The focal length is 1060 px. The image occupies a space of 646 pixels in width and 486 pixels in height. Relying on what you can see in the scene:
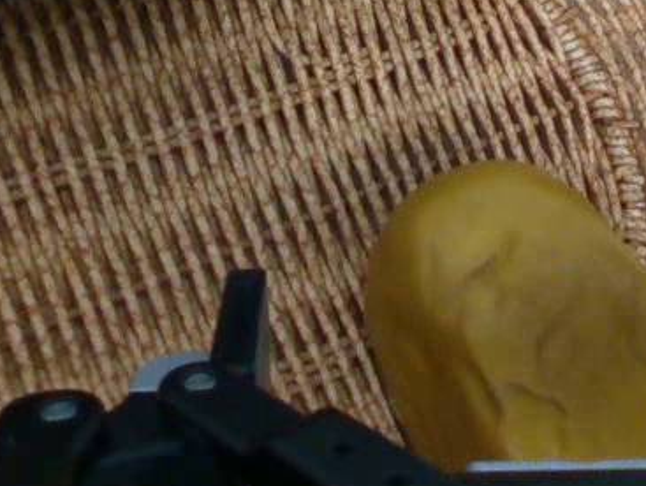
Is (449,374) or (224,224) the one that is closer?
(449,374)

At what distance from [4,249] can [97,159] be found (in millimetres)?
28

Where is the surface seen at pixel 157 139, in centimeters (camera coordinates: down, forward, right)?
(-2.3, 23.6, -3.7)

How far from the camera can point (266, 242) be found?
0.242 metres

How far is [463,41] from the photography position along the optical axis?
261mm

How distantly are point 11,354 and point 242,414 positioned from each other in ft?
0.349

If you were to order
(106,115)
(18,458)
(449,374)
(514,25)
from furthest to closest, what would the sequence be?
(514,25)
(106,115)
(449,374)
(18,458)

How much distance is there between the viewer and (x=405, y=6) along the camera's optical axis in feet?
0.860

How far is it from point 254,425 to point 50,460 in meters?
0.024

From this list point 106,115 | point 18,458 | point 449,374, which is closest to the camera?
point 18,458

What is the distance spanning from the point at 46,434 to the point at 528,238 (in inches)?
4.28

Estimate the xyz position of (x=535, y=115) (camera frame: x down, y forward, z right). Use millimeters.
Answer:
(-32, 266, 54)

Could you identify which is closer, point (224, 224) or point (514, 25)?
point (224, 224)

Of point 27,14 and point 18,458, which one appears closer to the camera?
point 18,458

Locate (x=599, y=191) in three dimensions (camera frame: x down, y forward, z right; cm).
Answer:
(-1.3, 26.3, 6.8)

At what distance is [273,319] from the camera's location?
0.236m

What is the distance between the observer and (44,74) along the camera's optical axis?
235 millimetres

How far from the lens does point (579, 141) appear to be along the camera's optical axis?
266mm

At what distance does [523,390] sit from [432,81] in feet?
0.302

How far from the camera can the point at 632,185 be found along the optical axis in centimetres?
26.6

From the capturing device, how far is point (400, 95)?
0.256 meters

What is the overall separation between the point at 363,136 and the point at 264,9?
0.038 m

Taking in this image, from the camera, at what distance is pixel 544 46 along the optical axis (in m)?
0.271
